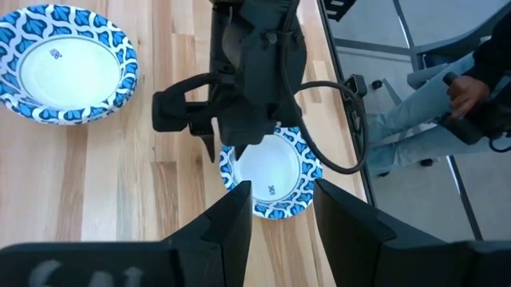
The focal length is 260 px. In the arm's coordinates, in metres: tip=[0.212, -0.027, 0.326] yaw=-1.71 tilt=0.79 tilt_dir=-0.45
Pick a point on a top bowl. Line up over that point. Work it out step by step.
Top bowl: pixel (69, 66)
Where the gripper would land: (203, 237)
Gap right in the picture ~ -0.232 m
Gap up in the picture ~ 0.248 m
Picture right, in the arm's axes = (cos(yaw), sin(yaw)) = (cos(-1.71), sin(-1.71)) = (-0.139, -0.990)
Picture up, in the arm's axes = (-sin(yaw), cos(yaw)) = (0.990, -0.139)
Move = gap right * picture right + gap up * picture up = -0.232 * (-0.139, -0.990) + 0.248 * (0.990, -0.139) = (0.278, 0.195) m
New position = tip + move = (0.212, -0.027) + (0.278, 0.195) = (0.490, 0.168) m
Length of the move = sqrt(0.278**2 + 0.195**2) = 0.340 m
Lined up before the move (within 0.02 m)? 0.340 >= 0.02, so no
